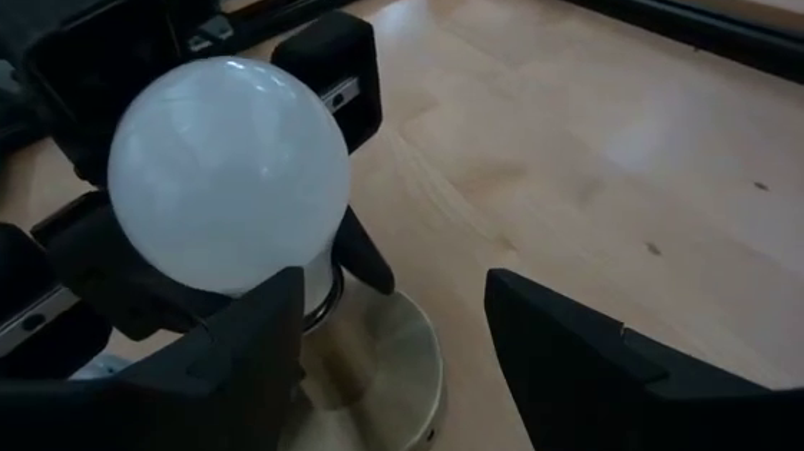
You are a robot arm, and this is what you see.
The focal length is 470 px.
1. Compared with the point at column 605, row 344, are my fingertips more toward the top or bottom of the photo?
Top.
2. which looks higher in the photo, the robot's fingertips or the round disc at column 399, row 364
The robot's fingertips.
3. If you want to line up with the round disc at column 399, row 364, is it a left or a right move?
Right.
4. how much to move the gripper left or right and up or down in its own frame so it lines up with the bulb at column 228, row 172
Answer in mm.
Left 38 mm, up 25 mm.
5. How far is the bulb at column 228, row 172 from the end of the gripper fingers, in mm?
46 mm.
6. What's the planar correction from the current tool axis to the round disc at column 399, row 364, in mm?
Right 11 mm, down 81 mm.
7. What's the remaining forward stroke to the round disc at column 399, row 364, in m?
0.071 m.
